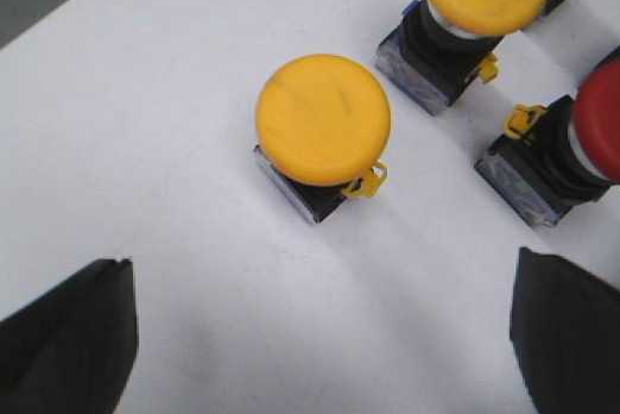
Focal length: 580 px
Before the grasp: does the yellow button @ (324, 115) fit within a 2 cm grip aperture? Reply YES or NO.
NO.
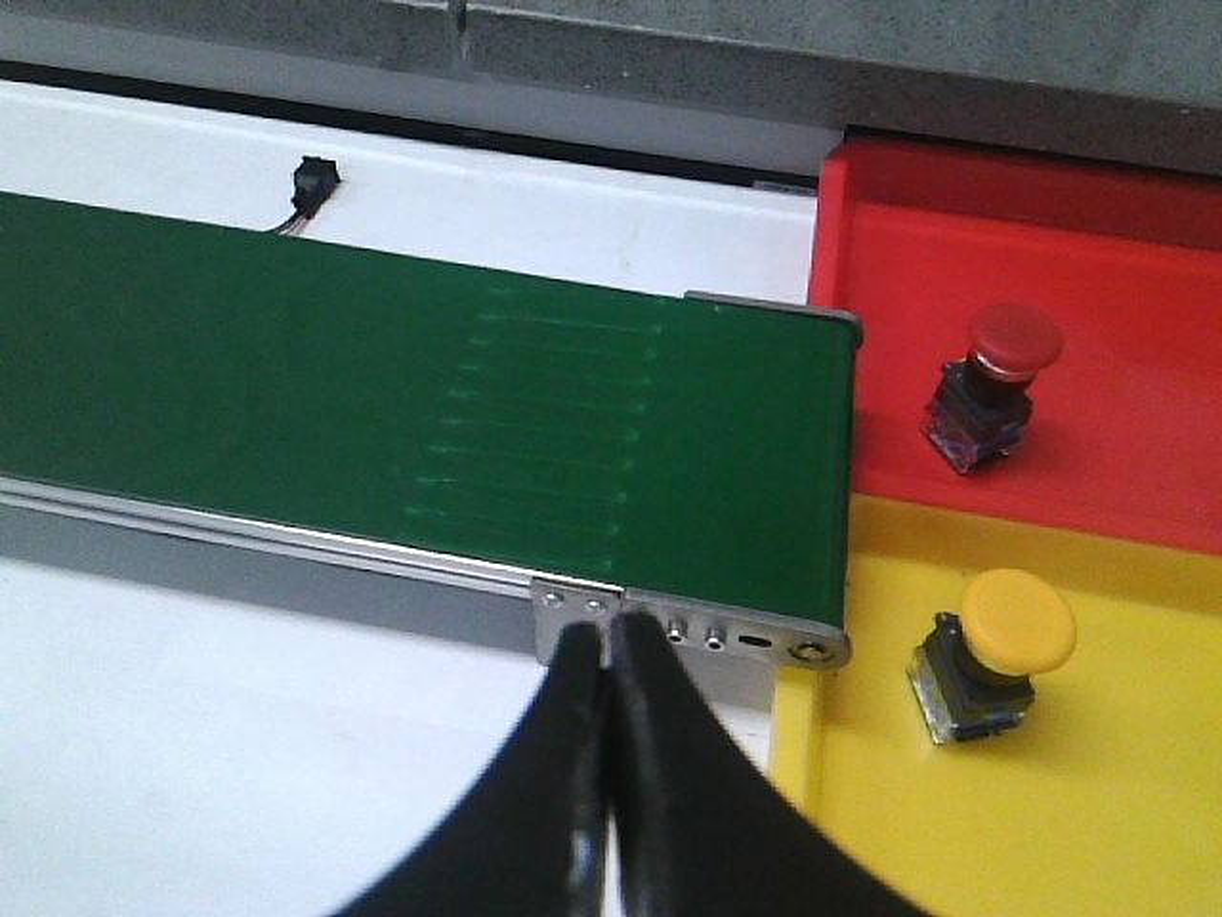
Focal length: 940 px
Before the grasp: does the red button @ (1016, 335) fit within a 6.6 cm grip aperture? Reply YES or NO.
YES.
